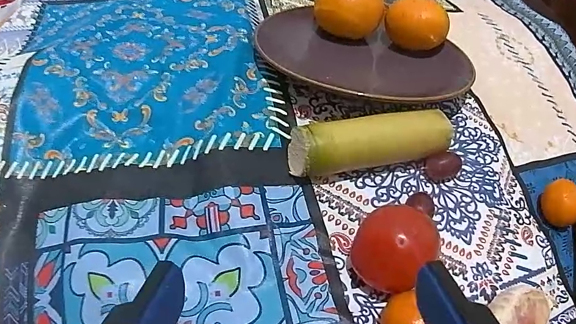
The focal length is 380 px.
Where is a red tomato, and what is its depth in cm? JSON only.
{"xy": [397, 238], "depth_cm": 18.4}
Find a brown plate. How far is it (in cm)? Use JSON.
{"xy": [373, 67], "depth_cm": 32.0}
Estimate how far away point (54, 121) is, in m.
0.24
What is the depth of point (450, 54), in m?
0.33
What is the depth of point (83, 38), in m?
0.29
